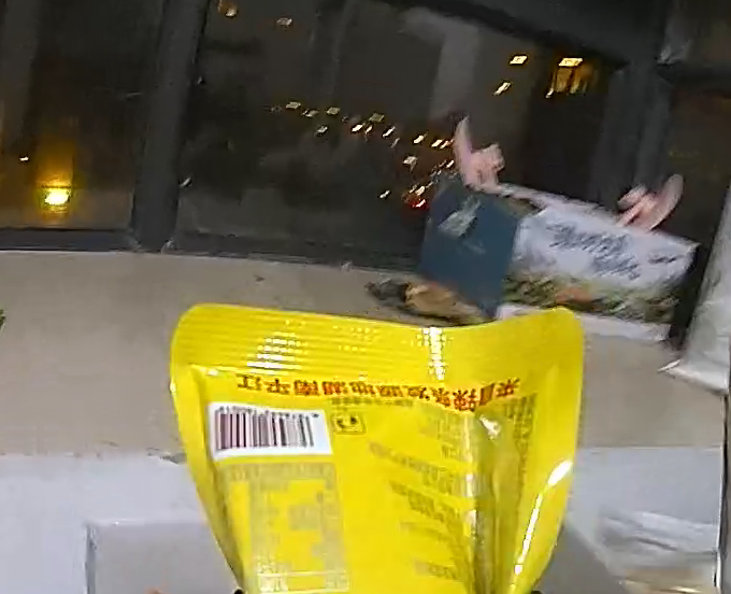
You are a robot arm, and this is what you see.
Q1. Need the closer of the surface at (355,232) and the surface at (390,557) to the camera.
A1. surface at (390,557)

Q2. Estimate how far from the lens the surface at (646,457) is. Give it in centimetres. Leave out the unit.
A2. 51.3

Q3. how far between the surface at (390,557) and the surface at (359,125)
Give it in centimetres. Leave out the unit.
A3. 89.0

Q4. Would the surface at (720,92) be more than 40 cm from the camera in this shot?
A4. yes

